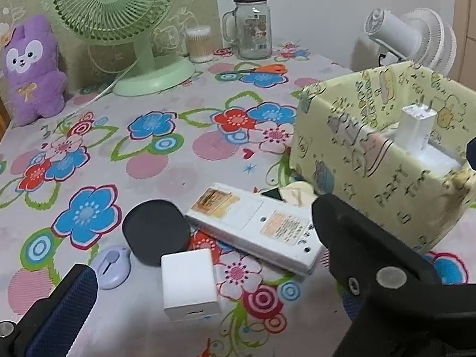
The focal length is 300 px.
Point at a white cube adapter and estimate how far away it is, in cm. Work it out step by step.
Location: (188, 289)
Opposite edges: (161, 289), (215, 281)
Apparent size = sqrt((215 - 161)^2 + (289 - 281)^2) = 55 px
Physical size ≈ 3.8 cm
Distance = focal length * physical size / apparent size = 300 * 3.8 / 55 = 20.7 cm
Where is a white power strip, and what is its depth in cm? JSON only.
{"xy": [257, 226], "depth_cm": 21.9}
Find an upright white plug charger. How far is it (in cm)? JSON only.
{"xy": [414, 129], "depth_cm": 25.7}
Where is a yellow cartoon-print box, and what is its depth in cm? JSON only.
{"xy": [358, 154], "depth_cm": 19.8}
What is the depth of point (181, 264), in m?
0.211
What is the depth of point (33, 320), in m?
0.072
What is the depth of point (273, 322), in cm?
19.2
